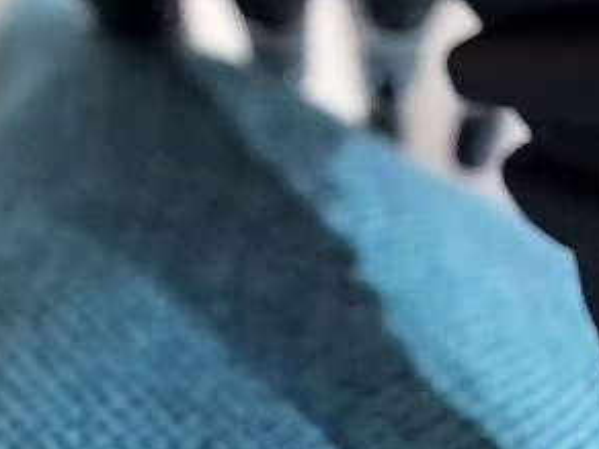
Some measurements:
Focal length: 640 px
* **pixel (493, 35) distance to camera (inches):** 2.8
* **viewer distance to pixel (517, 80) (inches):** 2.6
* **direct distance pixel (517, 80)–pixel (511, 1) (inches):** 0.3
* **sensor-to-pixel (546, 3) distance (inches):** 2.5
